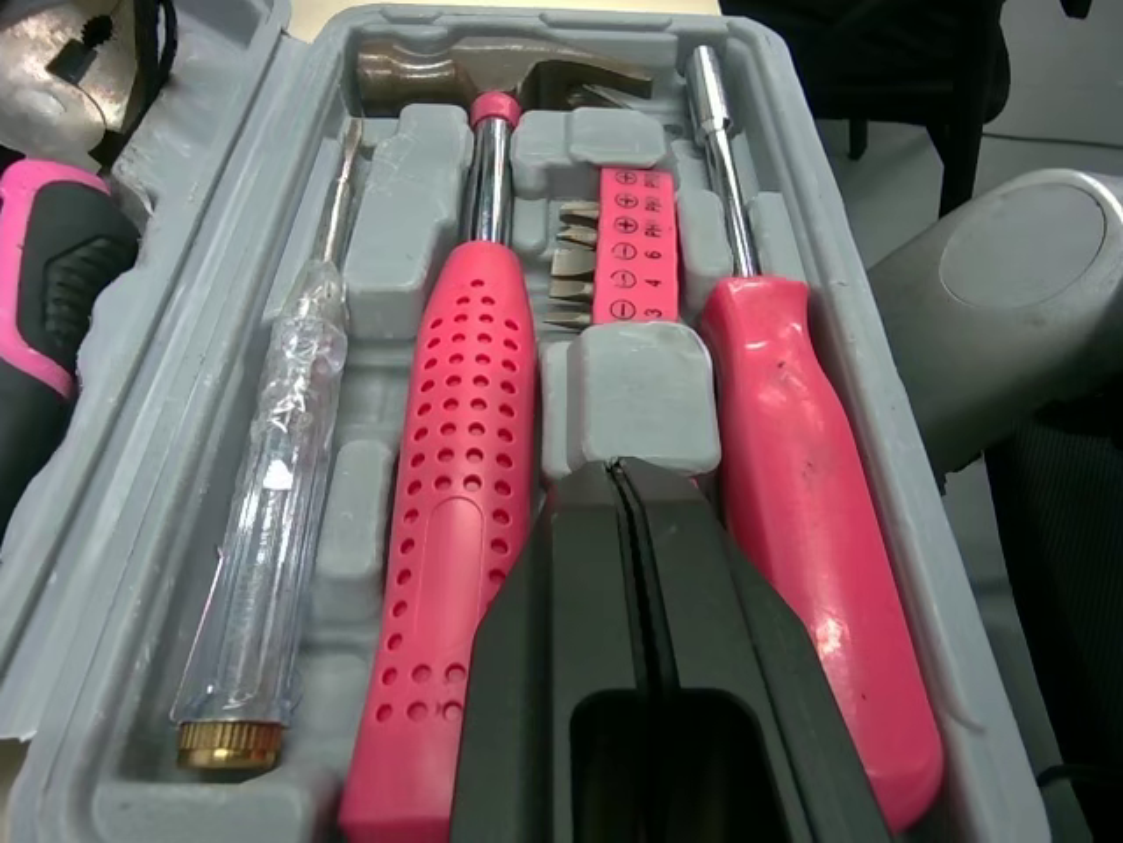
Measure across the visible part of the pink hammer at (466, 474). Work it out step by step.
Actual size ≈ 2.0 cm
Edge pixels: (398, 463), (531, 485)
Size in pixels = √((531 - 398)² + (485 - 463)²) = 135 px
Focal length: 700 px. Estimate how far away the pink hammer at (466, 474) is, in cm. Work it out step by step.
Distance = focal length × actual size / size in pixels = 700 × 2.0 / 135 = 10.4 cm
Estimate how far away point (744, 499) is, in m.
0.10
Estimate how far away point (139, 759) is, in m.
0.08
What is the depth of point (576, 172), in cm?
14.6
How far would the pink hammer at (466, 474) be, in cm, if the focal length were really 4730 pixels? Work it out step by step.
Distance = focal length × actual size / size in pixels = 4730 × 2.0 / 135 = 70.1 cm
